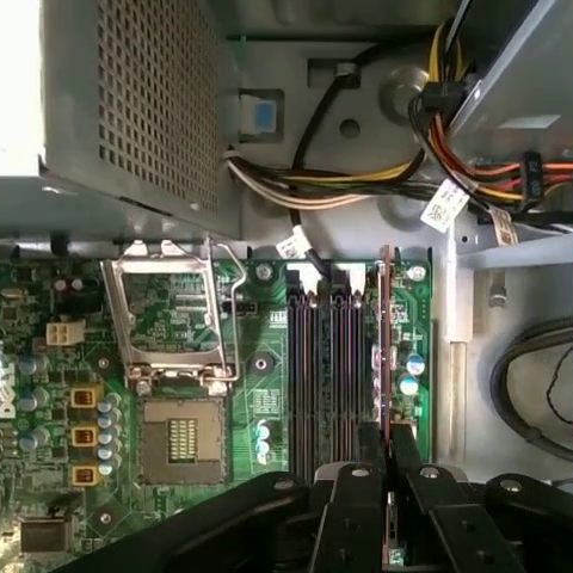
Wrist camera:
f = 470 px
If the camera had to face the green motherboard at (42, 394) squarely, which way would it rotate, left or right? left
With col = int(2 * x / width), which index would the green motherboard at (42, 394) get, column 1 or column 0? column 0
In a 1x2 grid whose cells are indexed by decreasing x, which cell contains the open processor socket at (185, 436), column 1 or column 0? column 1
